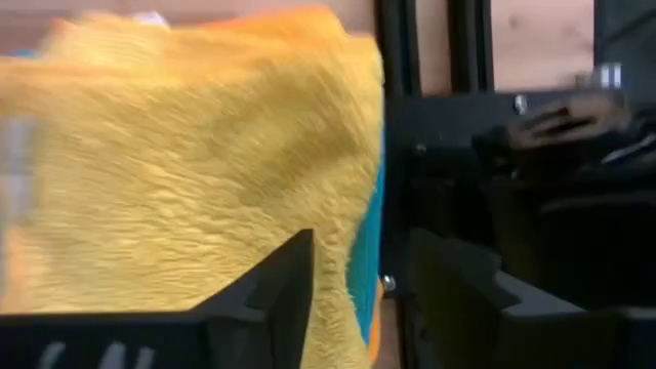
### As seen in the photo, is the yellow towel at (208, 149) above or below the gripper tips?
Above.

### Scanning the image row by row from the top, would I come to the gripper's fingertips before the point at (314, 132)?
No.

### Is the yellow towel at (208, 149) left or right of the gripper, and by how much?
Left by 2.4 inches.

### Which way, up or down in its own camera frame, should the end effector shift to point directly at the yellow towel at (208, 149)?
Up.

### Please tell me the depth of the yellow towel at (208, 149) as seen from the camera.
Approx. 5.4 inches.

